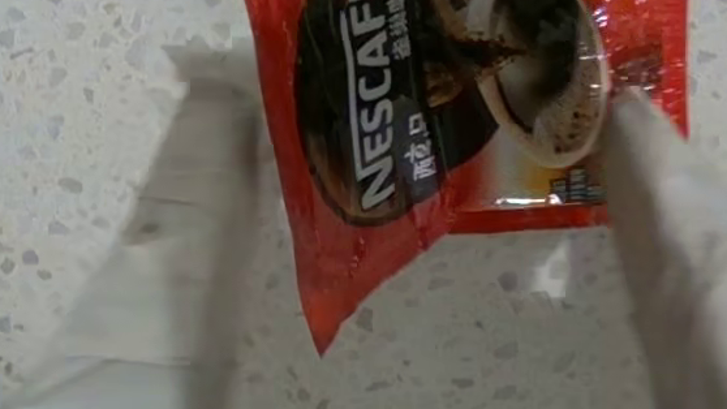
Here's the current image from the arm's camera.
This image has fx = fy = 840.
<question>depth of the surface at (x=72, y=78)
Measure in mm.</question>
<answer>127 mm.</answer>
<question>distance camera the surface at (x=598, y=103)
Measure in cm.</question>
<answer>That's 12.4 cm.</answer>
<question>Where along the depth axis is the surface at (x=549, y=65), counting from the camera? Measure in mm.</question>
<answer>Somewhere near 124 mm.</answer>
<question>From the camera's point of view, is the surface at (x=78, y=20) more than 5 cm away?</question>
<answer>Yes</answer>
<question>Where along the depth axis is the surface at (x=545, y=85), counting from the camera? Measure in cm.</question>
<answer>I'd estimate 12.6 cm.</answer>
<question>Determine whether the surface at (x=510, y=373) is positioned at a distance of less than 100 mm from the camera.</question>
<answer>No</answer>
